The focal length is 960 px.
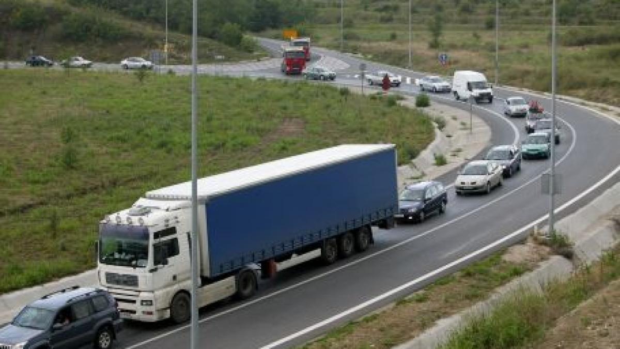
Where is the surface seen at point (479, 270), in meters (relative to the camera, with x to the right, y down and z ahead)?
(5.17, 2.93, 29.22)

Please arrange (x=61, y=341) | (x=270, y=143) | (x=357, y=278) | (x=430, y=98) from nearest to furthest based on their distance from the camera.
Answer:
(x=61, y=341) → (x=357, y=278) → (x=270, y=143) → (x=430, y=98)

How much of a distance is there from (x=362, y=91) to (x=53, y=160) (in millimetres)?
37157

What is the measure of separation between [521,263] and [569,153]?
918 inches

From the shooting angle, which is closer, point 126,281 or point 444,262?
point 126,281

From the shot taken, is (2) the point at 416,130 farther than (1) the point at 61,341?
Yes

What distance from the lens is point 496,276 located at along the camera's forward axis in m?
28.8

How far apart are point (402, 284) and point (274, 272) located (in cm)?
384

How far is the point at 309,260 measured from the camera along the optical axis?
31641mm

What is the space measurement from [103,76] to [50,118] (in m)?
21.7

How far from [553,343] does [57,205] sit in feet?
76.7

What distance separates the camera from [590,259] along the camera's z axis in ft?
108

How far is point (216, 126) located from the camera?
56.0m

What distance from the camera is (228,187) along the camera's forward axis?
2670cm

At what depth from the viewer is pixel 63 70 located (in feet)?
259

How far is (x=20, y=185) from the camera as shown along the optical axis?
39750 mm

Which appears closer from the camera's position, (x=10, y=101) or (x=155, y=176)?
(x=155, y=176)

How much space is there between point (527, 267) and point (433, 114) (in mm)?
39642

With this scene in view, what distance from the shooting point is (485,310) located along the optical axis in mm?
24578

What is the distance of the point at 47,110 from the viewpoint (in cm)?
5772

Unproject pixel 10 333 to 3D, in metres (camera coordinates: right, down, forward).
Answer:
(-6.85, 3.63, 21.94)

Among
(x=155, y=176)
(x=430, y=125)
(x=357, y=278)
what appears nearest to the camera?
(x=357, y=278)

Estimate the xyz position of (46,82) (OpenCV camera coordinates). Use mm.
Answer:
(-19240, -6684, 70125)
